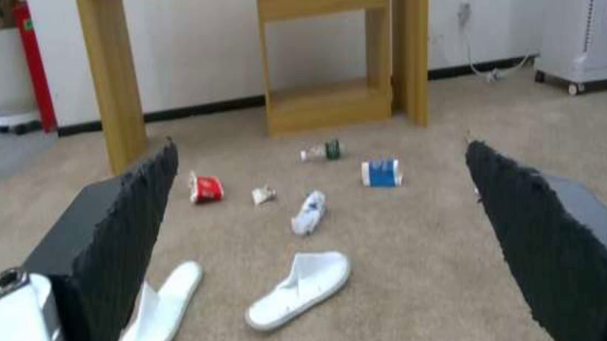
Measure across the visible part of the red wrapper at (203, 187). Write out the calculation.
Physical span ≈ 10.6 cm
Edges: (190, 187), (221, 187)
Apparent span = 221 - 190 = 31 px
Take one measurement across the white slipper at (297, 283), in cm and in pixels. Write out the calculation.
Physical span ≈ 24.5 cm
Edges: (246, 315), (345, 255)
Apparent span = √((345 - 246)² + (315 - 255)²) = 116 px
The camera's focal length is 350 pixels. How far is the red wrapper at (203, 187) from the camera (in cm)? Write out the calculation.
Distance = focal length × physical span / apparent span = 350 × 10.6 / 31 = 119.7 cm
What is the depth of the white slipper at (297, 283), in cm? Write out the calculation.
Distance = focal length × physical span / apparent span = 350 × 24.5 / 116 = 73.9 cm
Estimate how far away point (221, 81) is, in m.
2.031
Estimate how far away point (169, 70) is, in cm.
200.0
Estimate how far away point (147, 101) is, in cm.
202.7
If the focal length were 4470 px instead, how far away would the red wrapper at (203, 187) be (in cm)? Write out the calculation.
Distance = focal length × physical span / apparent span = 4470 × 10.6 / 31 = 1528.5 cm
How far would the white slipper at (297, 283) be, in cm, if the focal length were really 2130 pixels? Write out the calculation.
Distance = focal length × physical span / apparent span = 2130 × 24.5 / 116 = 449.9 cm
